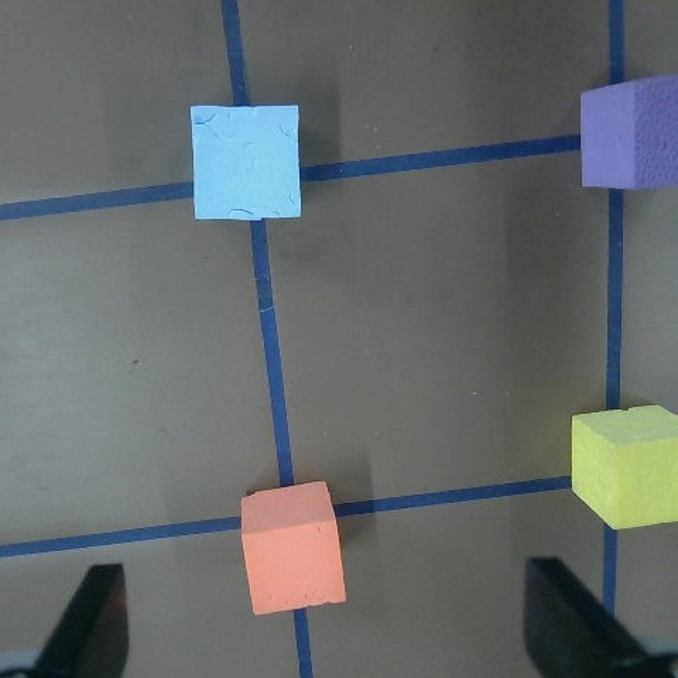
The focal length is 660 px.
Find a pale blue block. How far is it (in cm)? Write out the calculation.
Pixel: (246, 144)
Edges: (244, 107), (247, 219)
Size in the image = √((247 − 244)² + (219 − 107)²) = 112 px
Real size ≈ 6.0 cm
Distance = focal length × real size ÷ size in the image = 660 × 6.0 ÷ 112 = 35.4 cm
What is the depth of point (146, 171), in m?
0.418
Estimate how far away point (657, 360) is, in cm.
45.8
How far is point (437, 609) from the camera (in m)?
0.500
